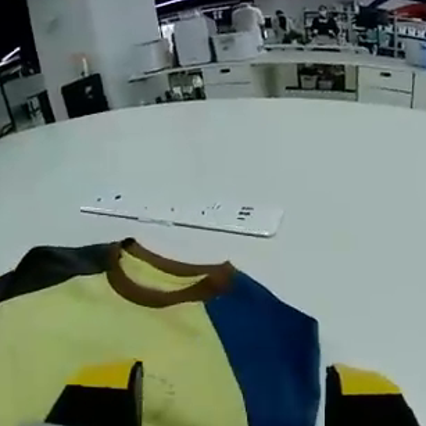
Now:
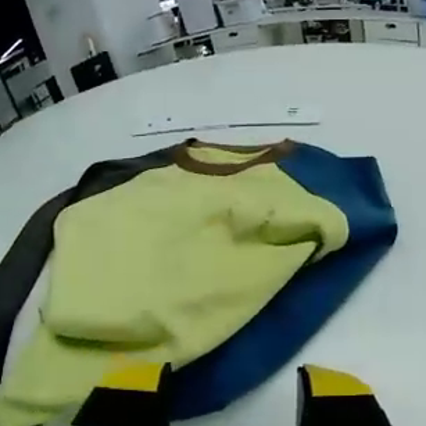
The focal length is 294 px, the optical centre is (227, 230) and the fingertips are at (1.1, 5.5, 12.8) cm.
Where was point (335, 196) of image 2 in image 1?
[250, 381]
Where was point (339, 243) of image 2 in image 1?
out of view
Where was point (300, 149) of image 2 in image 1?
[238, 282]
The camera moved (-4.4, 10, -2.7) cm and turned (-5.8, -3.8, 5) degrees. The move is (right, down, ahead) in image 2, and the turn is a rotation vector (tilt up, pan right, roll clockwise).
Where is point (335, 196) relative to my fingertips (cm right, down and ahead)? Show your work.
In image 1: (250, 381)
Lens distortion: too large to triangulate
Estimated depth ≈ 21.5 cm
Right of the camera ≈ 8.3 cm
Down from the camera ≈ -2.6 cm
Offset = (right, down, depth) − fingertips = (8.3, -2.6, 21.5) − (1.1, 5.5, 12.8) = (7.2, -8.1, 8.7) cm
Between the fingers? no
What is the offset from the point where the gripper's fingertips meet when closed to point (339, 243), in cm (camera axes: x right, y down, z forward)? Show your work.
In image 1: out of view, so can't triangulate
Estimated depth ≈ 17.3 cm
Right of the camera ≈ 6.9 cm
Down from the camera ≈ 0.8 cm
Offset = (right, down, depth) − fingertips = (6.9, 0.8, 17.3) − (1.1, 5.5, 12.8) = (5.8, -4.7, 4.5) cm
Between the fingers? no
